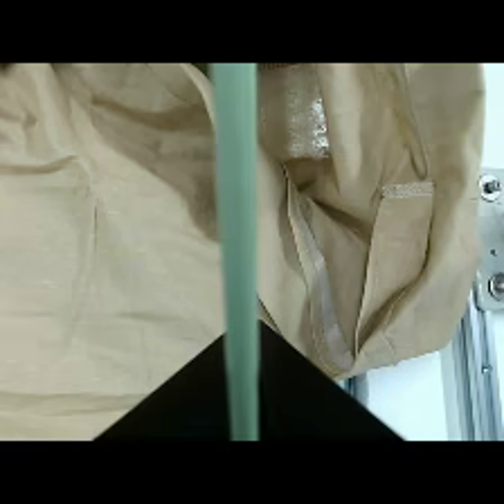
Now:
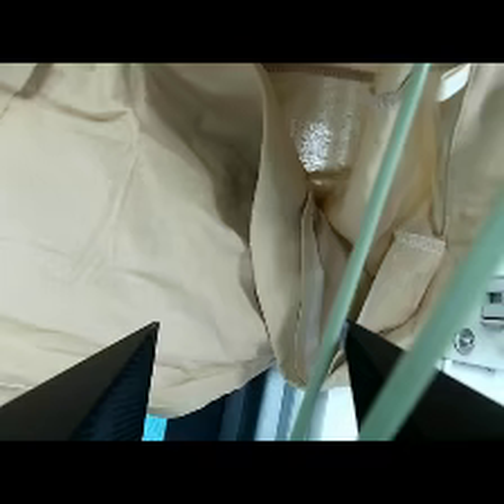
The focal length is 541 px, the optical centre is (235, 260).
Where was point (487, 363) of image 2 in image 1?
out of view
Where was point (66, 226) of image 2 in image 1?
[45, 287]
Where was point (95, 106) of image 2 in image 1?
[42, 159]
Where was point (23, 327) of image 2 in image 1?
[29, 398]
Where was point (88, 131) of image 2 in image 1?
[42, 186]
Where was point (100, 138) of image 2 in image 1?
[55, 189]
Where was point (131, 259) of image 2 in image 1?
[119, 302]
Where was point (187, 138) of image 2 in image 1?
[146, 162]
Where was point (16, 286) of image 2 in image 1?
[11, 360]
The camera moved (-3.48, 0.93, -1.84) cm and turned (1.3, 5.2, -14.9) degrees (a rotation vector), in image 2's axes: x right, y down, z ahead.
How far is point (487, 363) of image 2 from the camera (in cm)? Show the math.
Match in image 1: out of view, so can't triangulate
Depth by eye ≈ 40.3 cm
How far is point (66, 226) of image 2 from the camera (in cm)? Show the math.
Match in image 1: (45, 287)
Lens distortion: small
Without the rotation = (45, 287) rotated by (-1.3, -5.2, 14.9) degrees = (-14, 242)
Shift in x = -14 - 66 = -80 px
Pixels from centre = -14 - 235 = -249 px
Depth = (focal length * move right - pixels from centre * move ahead) / shift = (541 * (-3.48) - (-249) * (-1.84)) / (-80) = (-1882.68 - 458.16) / (-80) = -2340.84 / (-80) = 29.3 cm
